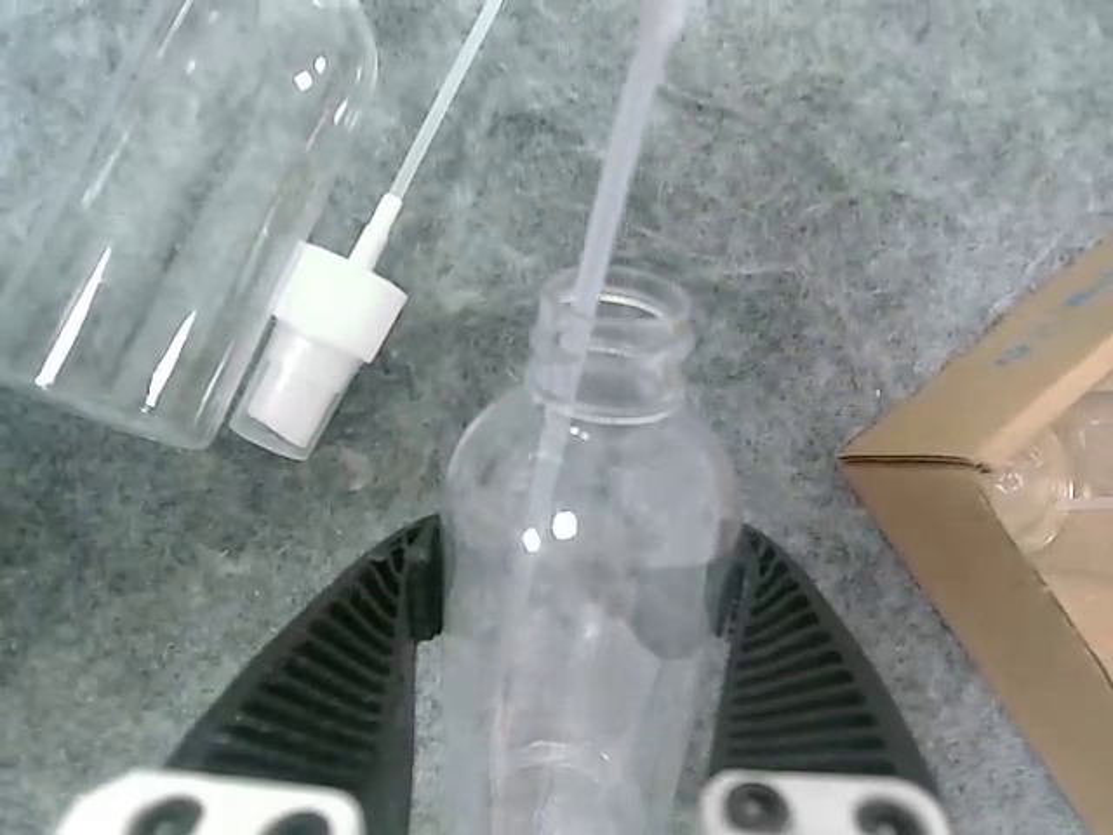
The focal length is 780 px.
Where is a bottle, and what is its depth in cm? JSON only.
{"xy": [585, 599], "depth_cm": 12.0}
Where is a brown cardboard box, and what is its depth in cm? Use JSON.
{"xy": [1030, 616], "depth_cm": 15.6}
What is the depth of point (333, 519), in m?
0.170
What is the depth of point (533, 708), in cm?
12.8
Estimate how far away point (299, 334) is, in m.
0.154
